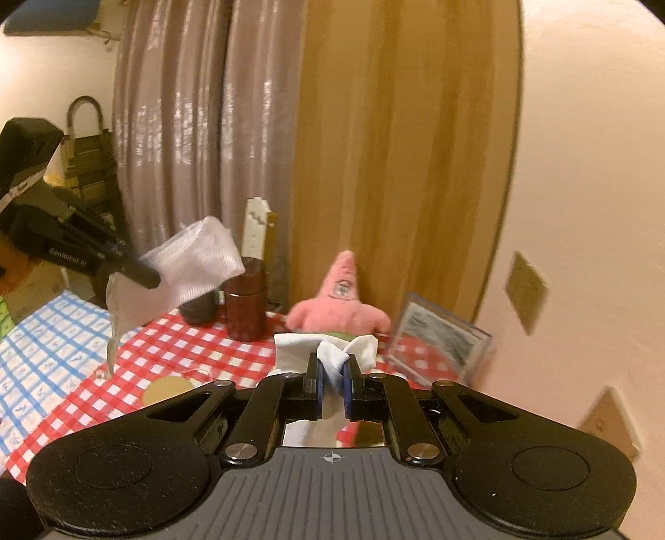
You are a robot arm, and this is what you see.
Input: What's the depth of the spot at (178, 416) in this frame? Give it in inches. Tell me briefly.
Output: That's 3.0 in.
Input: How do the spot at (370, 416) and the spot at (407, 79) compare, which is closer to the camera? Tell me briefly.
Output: The spot at (370, 416), by the look of it.
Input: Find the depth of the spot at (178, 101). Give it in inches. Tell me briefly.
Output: Somewhere near 60.0 in.
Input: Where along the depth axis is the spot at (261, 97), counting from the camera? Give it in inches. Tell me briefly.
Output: Depth: 56.7 in.
